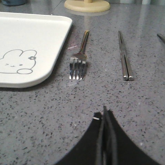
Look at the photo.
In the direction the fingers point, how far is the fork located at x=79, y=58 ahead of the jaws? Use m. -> 0.141
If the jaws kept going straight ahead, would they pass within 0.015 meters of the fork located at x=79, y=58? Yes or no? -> No
